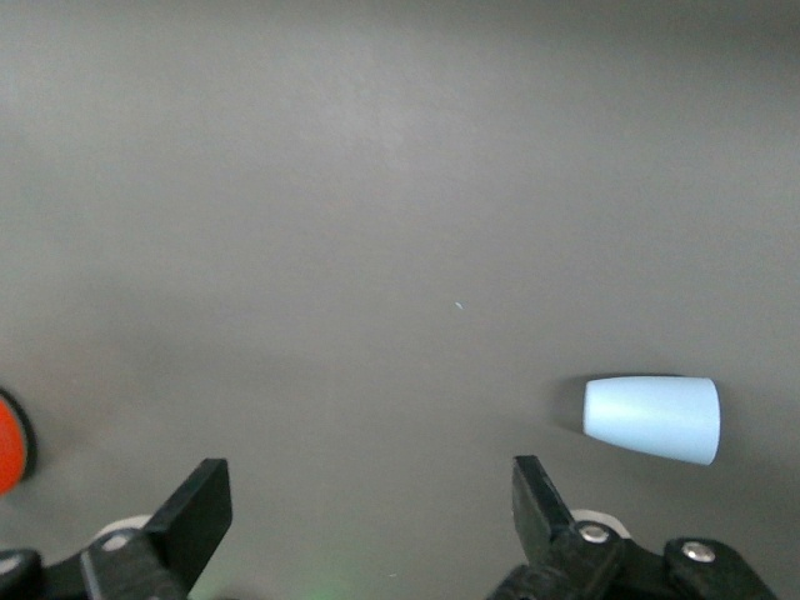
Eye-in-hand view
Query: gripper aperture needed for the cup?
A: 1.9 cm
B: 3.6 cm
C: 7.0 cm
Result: C
